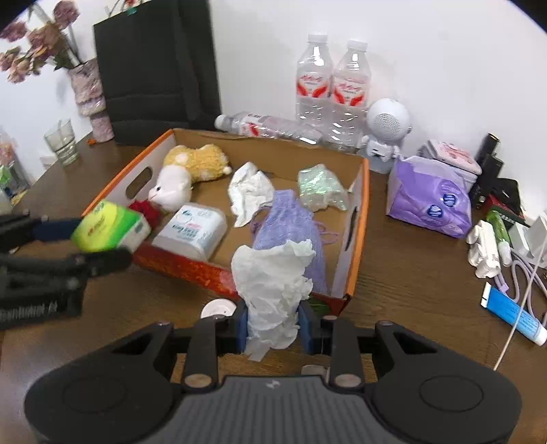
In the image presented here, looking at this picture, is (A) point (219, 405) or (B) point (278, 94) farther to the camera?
(B) point (278, 94)

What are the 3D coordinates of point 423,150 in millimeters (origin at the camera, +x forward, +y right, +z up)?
(397, 285, 182)

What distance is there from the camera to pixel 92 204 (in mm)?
269

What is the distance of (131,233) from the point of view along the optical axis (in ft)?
0.53

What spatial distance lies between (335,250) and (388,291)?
0.08 metres

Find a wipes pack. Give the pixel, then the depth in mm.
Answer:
[191,232], 272 mm

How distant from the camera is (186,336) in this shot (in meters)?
0.09

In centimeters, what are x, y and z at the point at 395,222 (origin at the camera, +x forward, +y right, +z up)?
(34.7, 18.1, 3.5)

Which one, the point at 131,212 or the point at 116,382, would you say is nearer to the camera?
the point at 116,382

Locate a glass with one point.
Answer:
(63, 142)

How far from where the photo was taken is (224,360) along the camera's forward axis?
23.2cm

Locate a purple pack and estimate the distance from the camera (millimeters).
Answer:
(431, 202), 304 millimeters

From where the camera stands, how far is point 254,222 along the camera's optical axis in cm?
33.2

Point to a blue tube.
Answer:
(513,314)

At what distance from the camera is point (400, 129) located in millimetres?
355

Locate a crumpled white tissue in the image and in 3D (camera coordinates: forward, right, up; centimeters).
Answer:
(274, 273), at (13.4, 0.0, -1.5)

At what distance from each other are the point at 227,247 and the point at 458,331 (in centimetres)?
31.4

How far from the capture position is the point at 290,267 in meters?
0.14

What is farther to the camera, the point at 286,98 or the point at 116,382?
the point at 286,98

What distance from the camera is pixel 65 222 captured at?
0.16 meters

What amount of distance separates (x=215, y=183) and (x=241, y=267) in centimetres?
28.4

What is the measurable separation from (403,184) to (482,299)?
0.667ft
